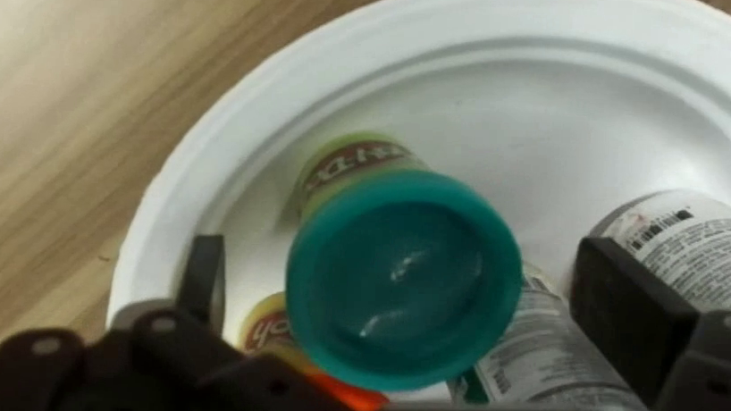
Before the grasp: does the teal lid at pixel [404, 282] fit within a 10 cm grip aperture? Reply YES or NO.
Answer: YES.
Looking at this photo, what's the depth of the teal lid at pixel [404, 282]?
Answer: Approximately 5.7 in.
